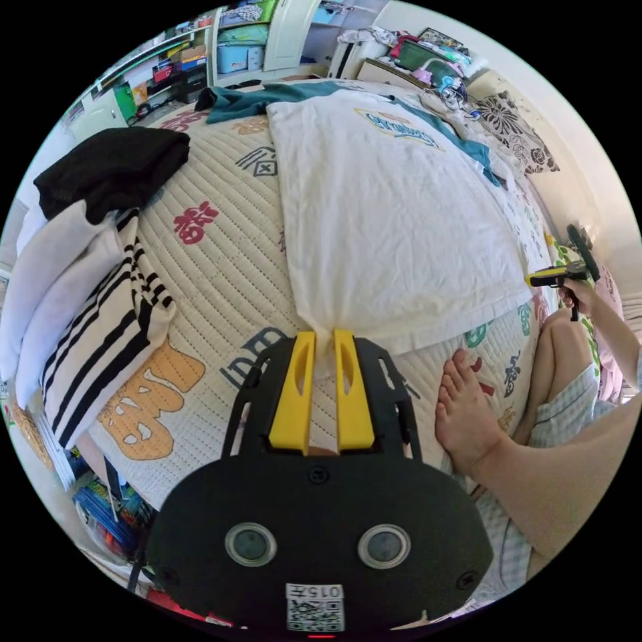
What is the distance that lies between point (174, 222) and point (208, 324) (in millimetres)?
129

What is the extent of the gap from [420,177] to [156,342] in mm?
412

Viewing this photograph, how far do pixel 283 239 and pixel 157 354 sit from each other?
6.76 inches

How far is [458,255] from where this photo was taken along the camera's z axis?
222 mm

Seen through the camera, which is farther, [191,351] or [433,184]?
[433,184]

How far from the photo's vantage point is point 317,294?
0.176 metres

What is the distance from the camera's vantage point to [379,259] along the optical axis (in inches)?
7.47

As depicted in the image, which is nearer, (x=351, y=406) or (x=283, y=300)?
(x=351, y=406)

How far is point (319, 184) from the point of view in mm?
177

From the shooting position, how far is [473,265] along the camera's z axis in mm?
229

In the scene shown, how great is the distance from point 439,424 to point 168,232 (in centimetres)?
42.5

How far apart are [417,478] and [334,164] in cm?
28.3

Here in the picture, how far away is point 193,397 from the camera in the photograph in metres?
0.145

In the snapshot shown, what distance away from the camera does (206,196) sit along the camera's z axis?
15.8 centimetres

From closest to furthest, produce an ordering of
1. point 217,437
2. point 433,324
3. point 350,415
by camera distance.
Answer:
point 350,415, point 217,437, point 433,324

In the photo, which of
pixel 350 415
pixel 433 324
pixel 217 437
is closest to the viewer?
pixel 350 415

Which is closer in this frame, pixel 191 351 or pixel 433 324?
pixel 191 351

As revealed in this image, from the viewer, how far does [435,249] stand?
0.210m

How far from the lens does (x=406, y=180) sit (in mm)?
212

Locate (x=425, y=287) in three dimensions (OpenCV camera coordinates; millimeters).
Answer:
(122, -46, 205)

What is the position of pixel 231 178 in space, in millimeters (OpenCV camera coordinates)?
(-111, -178, 166)

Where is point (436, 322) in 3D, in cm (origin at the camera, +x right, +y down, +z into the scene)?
(13.6, -0.5, 20.5)
